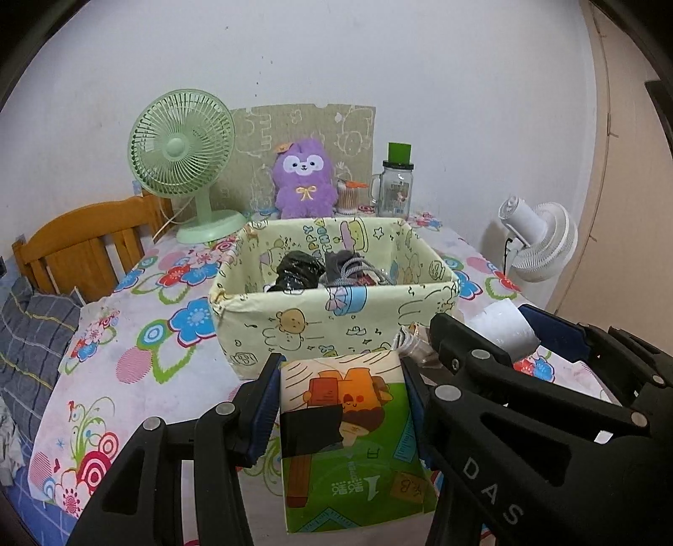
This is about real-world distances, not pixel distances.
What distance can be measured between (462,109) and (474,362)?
2.658 ft

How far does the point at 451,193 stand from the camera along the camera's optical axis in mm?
714

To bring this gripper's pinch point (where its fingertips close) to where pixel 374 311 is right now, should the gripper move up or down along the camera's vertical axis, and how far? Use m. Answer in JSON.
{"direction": "up", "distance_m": 0.022}

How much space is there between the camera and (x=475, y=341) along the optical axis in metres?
0.089

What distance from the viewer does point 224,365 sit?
0.240 metres

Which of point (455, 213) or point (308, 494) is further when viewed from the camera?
point (455, 213)

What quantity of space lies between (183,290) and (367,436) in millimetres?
368

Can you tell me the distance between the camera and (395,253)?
0.321 meters

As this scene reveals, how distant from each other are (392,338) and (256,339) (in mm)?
109

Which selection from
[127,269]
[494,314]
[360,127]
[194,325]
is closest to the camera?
[494,314]

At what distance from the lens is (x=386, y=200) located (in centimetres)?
56.7

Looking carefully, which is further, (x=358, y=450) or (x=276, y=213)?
(x=276, y=213)

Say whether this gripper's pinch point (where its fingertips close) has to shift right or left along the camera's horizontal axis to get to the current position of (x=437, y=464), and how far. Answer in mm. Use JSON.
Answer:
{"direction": "right", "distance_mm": 29}

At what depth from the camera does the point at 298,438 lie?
0.268ft

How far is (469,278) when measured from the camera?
1.281 feet

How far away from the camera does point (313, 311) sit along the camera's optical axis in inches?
7.02

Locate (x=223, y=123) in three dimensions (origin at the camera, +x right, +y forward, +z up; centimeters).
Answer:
(-20.7, 35.7, 30.5)

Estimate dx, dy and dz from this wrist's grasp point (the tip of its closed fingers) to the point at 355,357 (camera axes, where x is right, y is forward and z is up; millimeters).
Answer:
(7, -24, 8)

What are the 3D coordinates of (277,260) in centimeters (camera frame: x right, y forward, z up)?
(-7.6, 31.5, 4.1)

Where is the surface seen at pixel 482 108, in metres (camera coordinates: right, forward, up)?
(0.442, 0.553, 0.572)

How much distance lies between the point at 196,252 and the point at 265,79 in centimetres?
45.9

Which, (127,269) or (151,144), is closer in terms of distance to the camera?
(151,144)

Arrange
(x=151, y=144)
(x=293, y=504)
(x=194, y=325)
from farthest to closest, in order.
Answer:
1. (x=151, y=144)
2. (x=194, y=325)
3. (x=293, y=504)

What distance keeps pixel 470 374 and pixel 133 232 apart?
2.778ft

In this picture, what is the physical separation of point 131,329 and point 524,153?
1.158 metres

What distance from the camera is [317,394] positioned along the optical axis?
0.308 feet

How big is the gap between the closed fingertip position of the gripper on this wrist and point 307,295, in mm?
59
